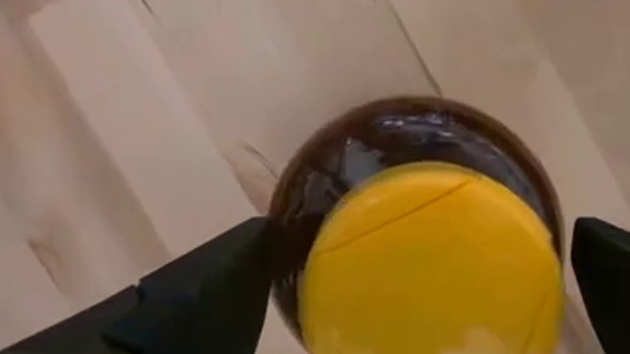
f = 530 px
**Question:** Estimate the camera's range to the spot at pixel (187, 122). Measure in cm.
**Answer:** 22.9 cm.

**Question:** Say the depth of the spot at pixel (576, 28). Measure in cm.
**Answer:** It's roughly 20.8 cm from the lens.

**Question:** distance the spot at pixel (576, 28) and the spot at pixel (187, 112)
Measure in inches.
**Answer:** Best guess: 6.6 in.

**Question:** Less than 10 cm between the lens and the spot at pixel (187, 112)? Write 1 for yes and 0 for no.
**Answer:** 0

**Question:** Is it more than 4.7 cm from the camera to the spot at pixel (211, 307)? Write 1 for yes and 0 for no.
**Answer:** 1

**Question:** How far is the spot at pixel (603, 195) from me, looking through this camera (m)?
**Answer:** It's roughly 0.218 m from the lens.

